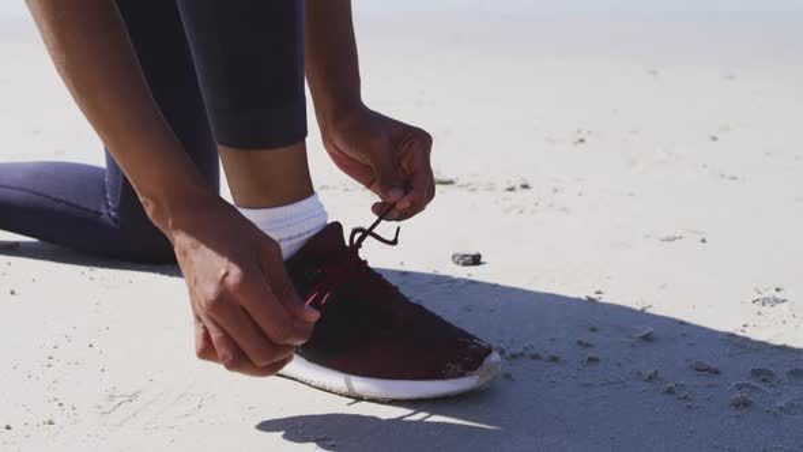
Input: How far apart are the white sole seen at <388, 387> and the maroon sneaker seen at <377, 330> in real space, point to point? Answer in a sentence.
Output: Going straight from the white sole seen at <388, 387> to the maroon sneaker seen at <377, 330> covers 0.06 meters.
